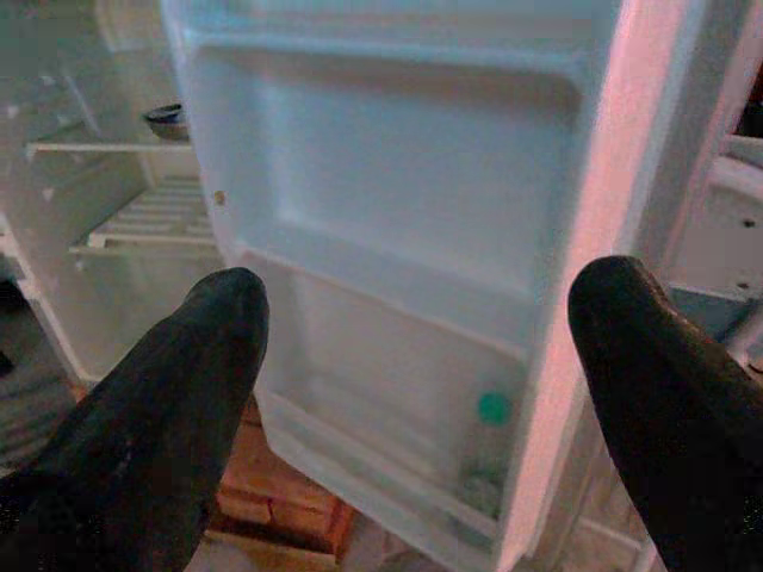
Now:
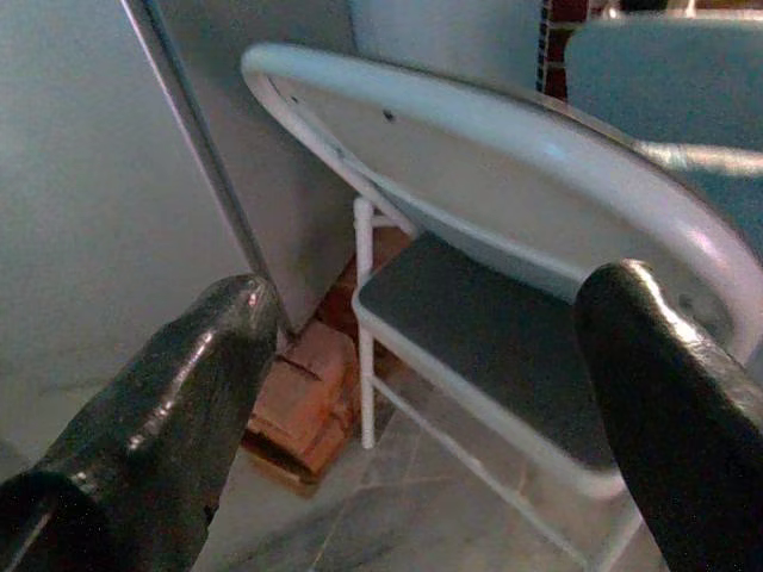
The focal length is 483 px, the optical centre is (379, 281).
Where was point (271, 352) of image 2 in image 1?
on the gripper
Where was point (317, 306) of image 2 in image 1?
hidden
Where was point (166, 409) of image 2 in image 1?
on the gripper
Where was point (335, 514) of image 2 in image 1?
out of view
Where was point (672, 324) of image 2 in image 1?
on the gripper
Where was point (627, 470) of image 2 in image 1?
on the gripper
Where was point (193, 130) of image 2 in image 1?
hidden
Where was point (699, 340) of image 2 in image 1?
on the gripper
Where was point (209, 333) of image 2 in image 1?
on the gripper
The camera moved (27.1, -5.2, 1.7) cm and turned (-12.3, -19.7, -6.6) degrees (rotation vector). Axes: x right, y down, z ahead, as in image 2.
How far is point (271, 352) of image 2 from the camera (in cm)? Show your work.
In image 1: it moves with the camera, so can't triangulate
Depth by eye: about 10.0 cm
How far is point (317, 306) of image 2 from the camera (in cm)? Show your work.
In image 1: hidden, so can't triangulate
Depth by eye: about 85.3 cm
